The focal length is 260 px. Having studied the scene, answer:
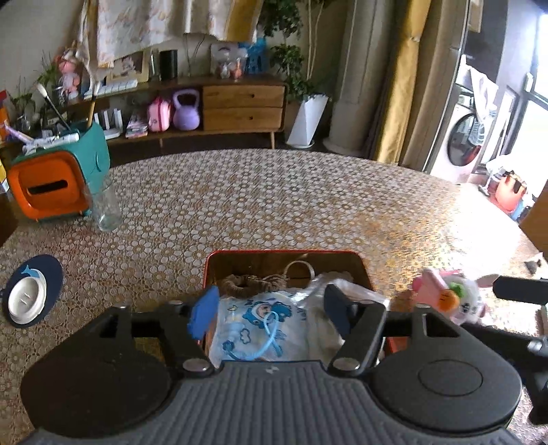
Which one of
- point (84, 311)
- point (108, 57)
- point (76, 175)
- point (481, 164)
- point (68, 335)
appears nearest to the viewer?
point (68, 335)

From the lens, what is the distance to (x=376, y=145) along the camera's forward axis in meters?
1.507

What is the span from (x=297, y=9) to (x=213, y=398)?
1.762 meters

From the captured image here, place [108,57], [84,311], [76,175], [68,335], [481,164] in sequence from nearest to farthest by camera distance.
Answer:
[68,335] → [84,311] → [76,175] → [108,57] → [481,164]

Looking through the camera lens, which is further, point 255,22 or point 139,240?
point 255,22

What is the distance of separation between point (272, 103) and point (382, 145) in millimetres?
737

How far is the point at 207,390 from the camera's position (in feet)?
0.159

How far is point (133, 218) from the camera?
0.391 meters

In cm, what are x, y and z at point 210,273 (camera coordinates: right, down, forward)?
(-6.7, 4.9, 27.0)

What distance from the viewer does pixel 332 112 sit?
168.2 cm

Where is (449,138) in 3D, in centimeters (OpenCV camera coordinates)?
(128.0, -64.2, 143.7)

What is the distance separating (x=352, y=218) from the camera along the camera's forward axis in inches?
17.33

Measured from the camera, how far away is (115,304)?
27.1 centimetres

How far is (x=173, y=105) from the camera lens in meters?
1.361

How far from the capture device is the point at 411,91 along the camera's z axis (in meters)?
1.251

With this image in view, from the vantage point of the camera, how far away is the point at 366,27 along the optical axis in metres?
1.122

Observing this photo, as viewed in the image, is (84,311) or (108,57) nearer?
(84,311)

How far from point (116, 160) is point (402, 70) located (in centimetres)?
187.1

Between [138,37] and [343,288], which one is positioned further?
[138,37]

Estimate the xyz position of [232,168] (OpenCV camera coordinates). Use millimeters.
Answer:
(-84, -127, 533)

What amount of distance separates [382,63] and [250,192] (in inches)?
56.71

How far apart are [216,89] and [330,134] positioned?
89.1cm

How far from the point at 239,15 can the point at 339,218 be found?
152.4cm
